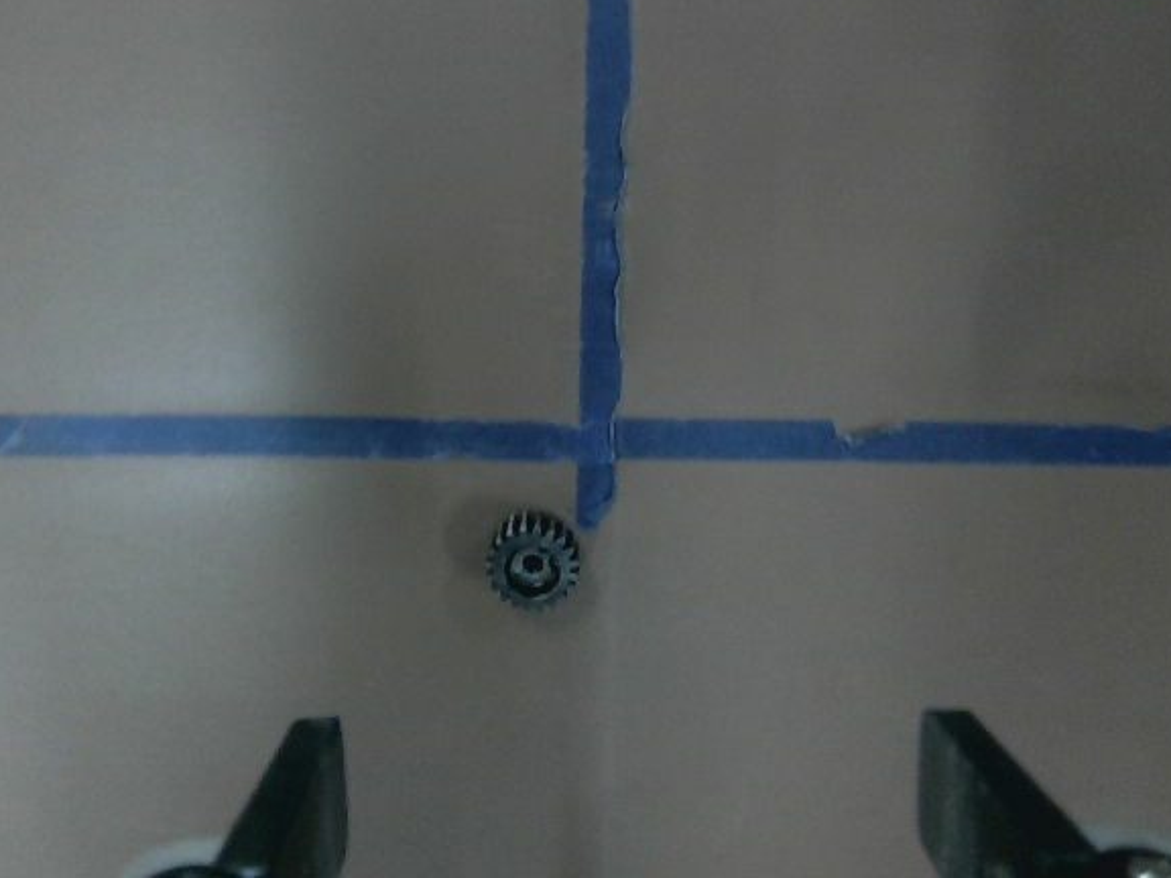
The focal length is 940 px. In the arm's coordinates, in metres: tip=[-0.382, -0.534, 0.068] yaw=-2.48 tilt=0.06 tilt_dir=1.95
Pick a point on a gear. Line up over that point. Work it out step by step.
Gear: pixel (535, 563)
Spot straight below the gripper: (610, 582)
Offset right in the image ≈ -0.018 m
Offset up in the image ≈ 0.006 m
Image right, in the arm's axes = (cos(yaw), sin(yaw)) = (cos(-2.48), sin(-2.48)) = (-0.789, -0.614)
Image up, in the arm's axes = (-sin(yaw), cos(yaw)) = (0.614, -0.789)
Move = offset right × image right + offset up × image up = -0.018 × (-0.789, -0.614) + 0.006 × (0.614, -0.789) = (0.018, 0.006) m
Target = tip + move = (-0.382, -0.534) + (0.018, 0.006) = (-0.364, -0.528) m
Length of the move = √(0.018² + 0.006²) = 0.019 m
Already lined up (within 0.02 m)? 0.019 < 0.02, so yes
